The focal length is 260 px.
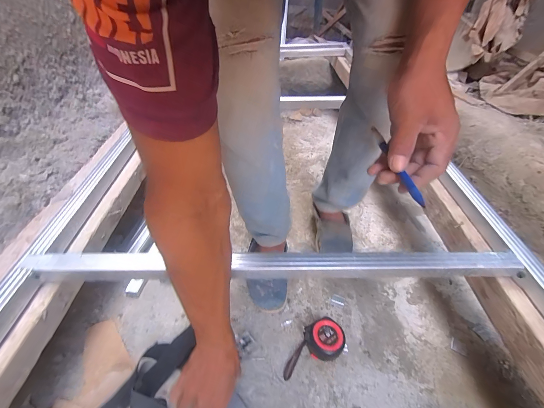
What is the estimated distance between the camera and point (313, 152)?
113.8 cm

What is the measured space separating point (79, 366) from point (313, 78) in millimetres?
1473

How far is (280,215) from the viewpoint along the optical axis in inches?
21.85

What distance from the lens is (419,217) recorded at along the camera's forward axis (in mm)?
858

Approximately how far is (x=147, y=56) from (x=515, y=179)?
1024 mm

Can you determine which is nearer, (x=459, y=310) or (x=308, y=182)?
(x=459, y=310)

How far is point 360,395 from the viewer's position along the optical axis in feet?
1.546

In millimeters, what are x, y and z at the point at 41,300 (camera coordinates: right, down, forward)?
(-336, 141, 378)

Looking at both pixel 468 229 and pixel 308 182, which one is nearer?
pixel 468 229

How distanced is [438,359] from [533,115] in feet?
3.926

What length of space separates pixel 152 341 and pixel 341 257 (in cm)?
40.8

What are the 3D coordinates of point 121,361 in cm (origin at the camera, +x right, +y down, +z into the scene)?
(-27.8, 29.2, 48.0)

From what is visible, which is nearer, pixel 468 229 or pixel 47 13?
pixel 468 229

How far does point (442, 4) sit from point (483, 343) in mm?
623

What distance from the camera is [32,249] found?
15.63 inches

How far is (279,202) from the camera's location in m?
0.534

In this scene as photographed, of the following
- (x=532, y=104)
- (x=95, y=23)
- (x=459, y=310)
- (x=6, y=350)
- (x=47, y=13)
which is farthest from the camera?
(x=532, y=104)

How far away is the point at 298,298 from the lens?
0.606 m

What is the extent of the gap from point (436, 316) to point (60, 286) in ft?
2.390

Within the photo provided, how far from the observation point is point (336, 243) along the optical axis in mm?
664

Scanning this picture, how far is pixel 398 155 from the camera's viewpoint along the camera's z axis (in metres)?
0.279

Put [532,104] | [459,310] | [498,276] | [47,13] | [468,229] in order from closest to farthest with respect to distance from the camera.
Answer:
[498,276], [468,229], [459,310], [47,13], [532,104]

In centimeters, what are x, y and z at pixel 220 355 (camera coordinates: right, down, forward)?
(-7.1, 20.8, 35.8)
